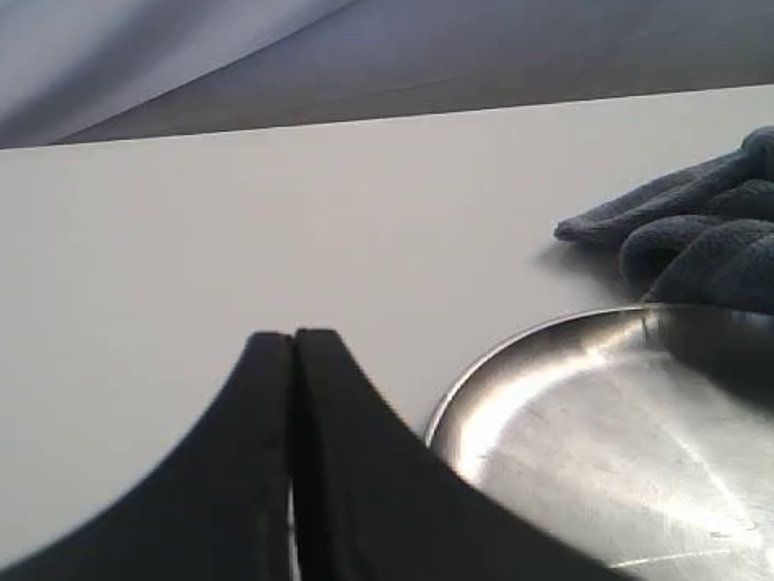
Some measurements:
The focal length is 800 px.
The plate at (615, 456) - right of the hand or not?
yes
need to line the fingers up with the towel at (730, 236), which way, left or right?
I'd say right.
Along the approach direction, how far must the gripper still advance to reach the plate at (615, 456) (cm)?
Close to 18.1 centimetres.
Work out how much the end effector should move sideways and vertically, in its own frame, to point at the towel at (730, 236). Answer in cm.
It's 20.9 centimetres right and 7.5 centimetres down in the gripper's frame.
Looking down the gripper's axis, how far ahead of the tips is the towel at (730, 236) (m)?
0.254 metres ahead.
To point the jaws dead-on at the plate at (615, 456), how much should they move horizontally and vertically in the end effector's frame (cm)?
Go 13.7 centimetres right and 14.5 centimetres down.
